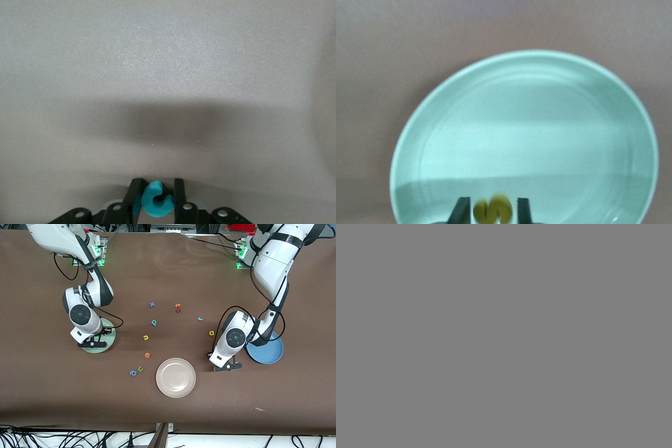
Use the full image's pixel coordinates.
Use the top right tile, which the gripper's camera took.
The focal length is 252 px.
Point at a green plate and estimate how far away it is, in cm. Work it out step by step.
Pixel: (523, 127)
Edge pixels: (390, 190), (654, 132)
Apparent size = sqrt((654 - 390)**2 + (190 - 132)**2) = 270 px
True size ~ 19.1 cm
Distance = focal length * true size / apparent size = 252 * 19.1 / 270 = 17.8 cm
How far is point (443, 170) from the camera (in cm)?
19.1
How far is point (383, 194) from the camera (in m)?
0.197
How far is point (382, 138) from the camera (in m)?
0.185
